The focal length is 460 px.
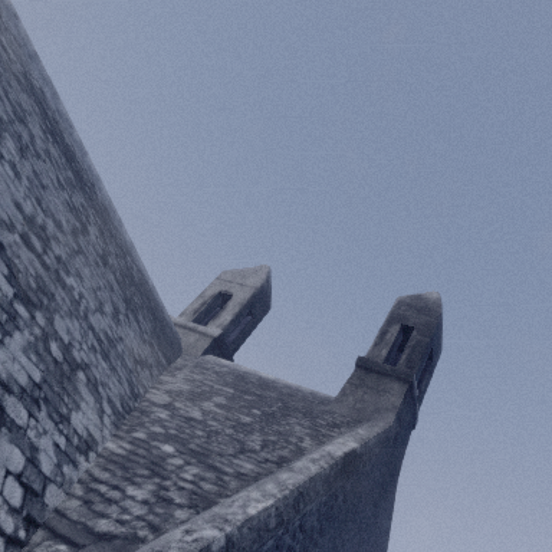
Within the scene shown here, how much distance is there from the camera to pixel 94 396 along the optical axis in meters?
6.08

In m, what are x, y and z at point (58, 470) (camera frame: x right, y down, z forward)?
(-1.97, 1.80, 4.71)

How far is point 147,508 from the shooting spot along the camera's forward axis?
4700 mm

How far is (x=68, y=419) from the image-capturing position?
523 cm

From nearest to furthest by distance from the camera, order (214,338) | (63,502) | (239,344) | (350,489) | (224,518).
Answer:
(224,518) → (63,502) → (350,489) → (214,338) → (239,344)

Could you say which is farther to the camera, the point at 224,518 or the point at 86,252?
the point at 86,252

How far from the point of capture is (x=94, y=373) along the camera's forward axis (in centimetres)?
631

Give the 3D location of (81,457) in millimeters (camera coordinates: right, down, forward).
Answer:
(-1967, 1878, 5238)

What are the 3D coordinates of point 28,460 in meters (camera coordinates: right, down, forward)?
(-2.03, 1.54, 4.30)

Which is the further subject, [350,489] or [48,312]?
[350,489]

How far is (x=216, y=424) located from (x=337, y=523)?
2.28 meters

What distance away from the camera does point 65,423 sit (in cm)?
514

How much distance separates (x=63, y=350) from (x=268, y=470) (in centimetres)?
283

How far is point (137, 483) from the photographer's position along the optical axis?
16.9 feet

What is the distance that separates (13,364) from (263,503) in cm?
265

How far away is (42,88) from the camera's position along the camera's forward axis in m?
8.59

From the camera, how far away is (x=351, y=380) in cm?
1001

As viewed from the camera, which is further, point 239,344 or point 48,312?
point 239,344

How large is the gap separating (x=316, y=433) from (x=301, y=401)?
1.85 meters

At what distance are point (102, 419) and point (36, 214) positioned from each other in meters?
2.65

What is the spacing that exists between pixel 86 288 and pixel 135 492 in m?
3.17

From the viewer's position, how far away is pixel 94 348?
6.58 metres

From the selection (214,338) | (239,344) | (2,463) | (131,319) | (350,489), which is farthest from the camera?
(239,344)
